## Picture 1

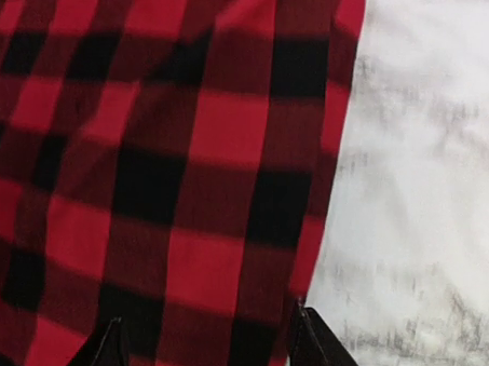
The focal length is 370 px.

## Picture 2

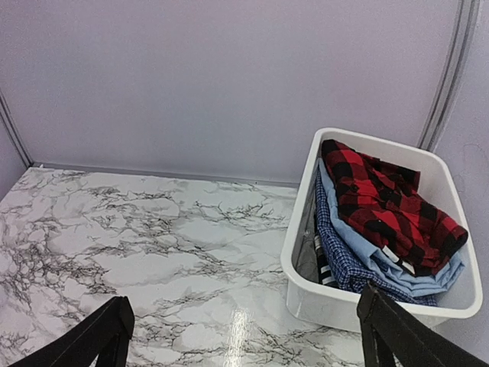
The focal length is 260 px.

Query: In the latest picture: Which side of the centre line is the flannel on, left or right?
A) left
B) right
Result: B
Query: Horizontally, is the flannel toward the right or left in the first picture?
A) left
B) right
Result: A
